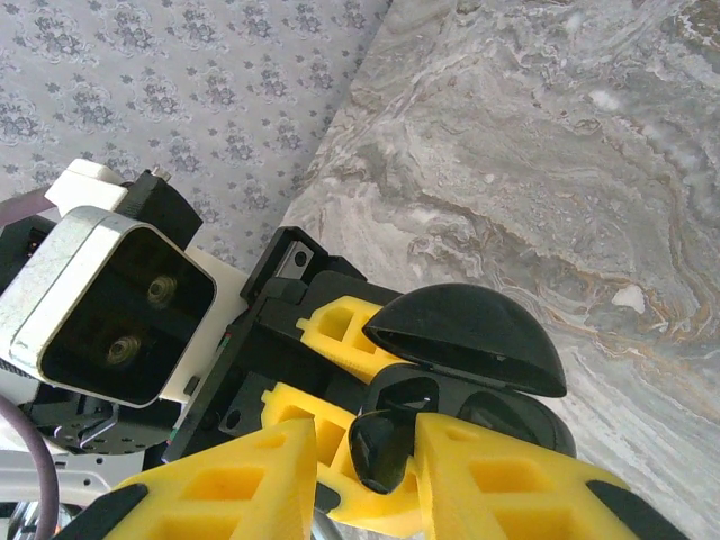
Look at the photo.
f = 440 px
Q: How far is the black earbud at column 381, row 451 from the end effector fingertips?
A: 0.5 cm
